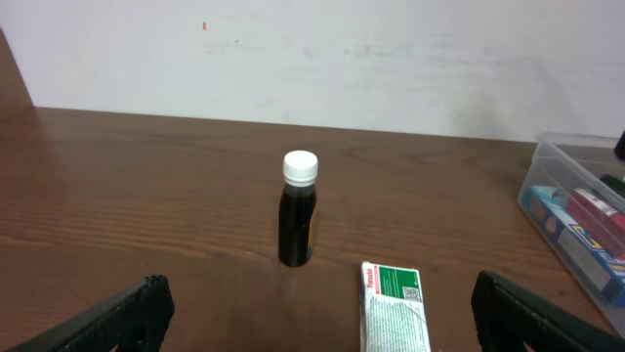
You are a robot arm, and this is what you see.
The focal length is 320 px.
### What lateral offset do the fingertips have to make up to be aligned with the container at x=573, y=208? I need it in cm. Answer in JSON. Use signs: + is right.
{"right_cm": 27.7}

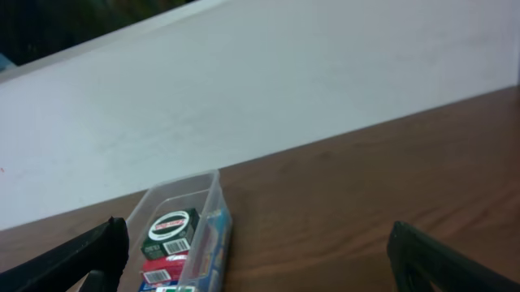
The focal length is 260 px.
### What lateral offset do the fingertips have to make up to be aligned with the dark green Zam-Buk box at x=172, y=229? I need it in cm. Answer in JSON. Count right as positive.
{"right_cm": -11.0}

